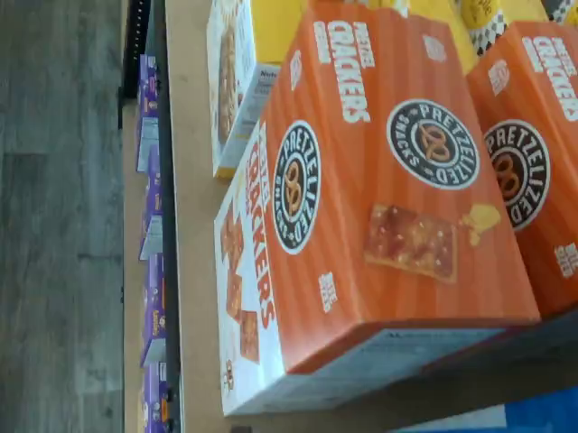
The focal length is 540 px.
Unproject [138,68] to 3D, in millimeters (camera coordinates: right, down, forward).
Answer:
(-322, -323, 1117)

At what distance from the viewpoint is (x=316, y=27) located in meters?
0.22

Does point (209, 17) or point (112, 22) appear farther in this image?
point (112, 22)

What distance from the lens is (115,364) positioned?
1019 mm

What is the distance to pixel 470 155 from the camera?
21.5cm

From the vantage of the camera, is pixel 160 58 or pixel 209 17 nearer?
pixel 209 17

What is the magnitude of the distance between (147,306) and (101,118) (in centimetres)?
58.5

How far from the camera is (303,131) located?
222 millimetres

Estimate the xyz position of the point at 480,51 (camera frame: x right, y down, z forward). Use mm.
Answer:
(147, -140, 439)

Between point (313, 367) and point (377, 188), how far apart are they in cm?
8.3

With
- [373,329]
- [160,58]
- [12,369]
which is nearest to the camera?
[373,329]

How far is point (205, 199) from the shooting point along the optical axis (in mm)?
411

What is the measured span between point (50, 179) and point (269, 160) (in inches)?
39.77

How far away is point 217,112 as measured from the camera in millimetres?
409

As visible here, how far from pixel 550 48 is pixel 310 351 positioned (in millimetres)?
190

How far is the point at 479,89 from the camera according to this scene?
296 millimetres

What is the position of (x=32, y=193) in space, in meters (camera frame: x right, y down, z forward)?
(-0.537, -0.067, 1.113)

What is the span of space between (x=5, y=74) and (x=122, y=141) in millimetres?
296

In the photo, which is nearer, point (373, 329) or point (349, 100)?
point (373, 329)

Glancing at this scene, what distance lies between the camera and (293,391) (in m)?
0.28

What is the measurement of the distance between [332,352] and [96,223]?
1.02 meters

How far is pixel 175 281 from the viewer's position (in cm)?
39.9

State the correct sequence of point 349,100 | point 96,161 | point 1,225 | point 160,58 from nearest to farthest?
point 349,100, point 160,58, point 1,225, point 96,161
